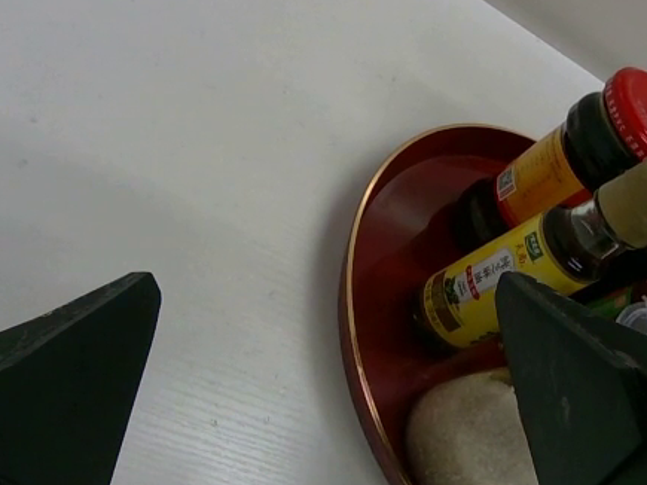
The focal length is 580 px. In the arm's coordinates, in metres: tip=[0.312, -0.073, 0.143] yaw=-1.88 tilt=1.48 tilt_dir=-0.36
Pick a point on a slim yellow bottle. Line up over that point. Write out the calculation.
Slim yellow bottle: at (567, 246)
Where the gripper would land: (178, 410)
Offset right in the image ≈ 0.119 m
Offset up in the image ≈ 0.055 m
Image right, in the arm's axes = (cos(yaw), sin(yaw)) = (cos(-1.88), sin(-1.88)) = (-0.304, -0.953)
Image up, in the arm's axes = (-sin(yaw), cos(yaw)) = (0.953, -0.304)
Move = offset right * image right + offset up * image up = 0.119 * (-0.304, -0.953) + 0.055 * (0.953, -0.304) = (0.016, -0.130) m
Target = tip + move = (0.312, -0.073) + (0.016, -0.130) = (0.328, -0.203) m
Length of the move = sqrt(0.016^2 + (-0.130)^2) = 0.131 m
Lined up before the move (within 0.02 m)? 0.131 >= 0.02, so no
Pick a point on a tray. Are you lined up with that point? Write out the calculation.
Tray: at (399, 246)
Where the gripper would land: (178, 410)
Offset right in the image ≈ 0.111 m
Offset up in the image ≈ 0.109 m
Image right, in the arm's axes = (cos(yaw), sin(yaw)) = (cos(-1.88), sin(-1.88)) = (-0.304, -0.953)
Image up, in the arm's axes = (-sin(yaw), cos(yaw)) = (0.953, -0.304)
Move = offset right * image right + offset up * image up = 0.111 * (-0.304, -0.953) + 0.109 * (0.953, -0.304) = (0.070, -0.139) m
Target = tip + move = (0.312, -0.073) + (0.070, -0.139) = (0.382, -0.212) m
Length of the move = sqrt(0.070^2 + (-0.139)^2) = 0.156 m
Lined up (within 0.02 m)? 0.156 >= 0.02, so no
